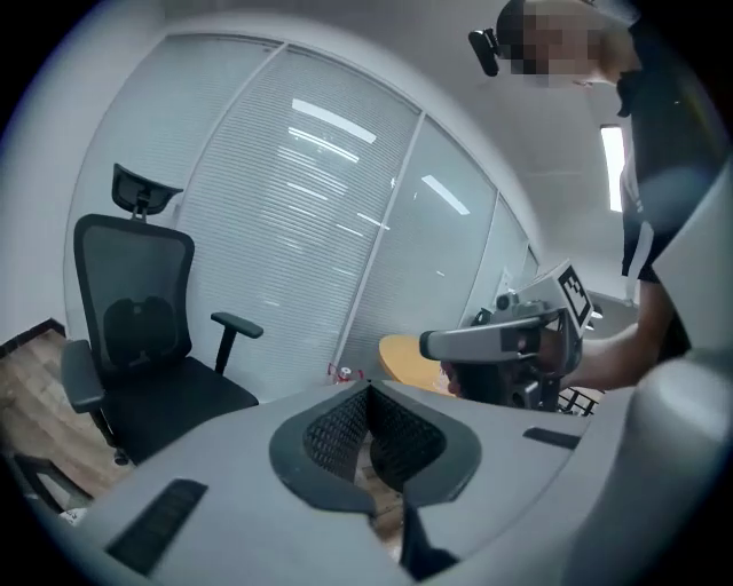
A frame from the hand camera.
point (488, 256) / point (255, 212) distance (cm):
195
point (280, 300) camera depth (cm):
90
distance from camera to point (419, 242) (cm):
115
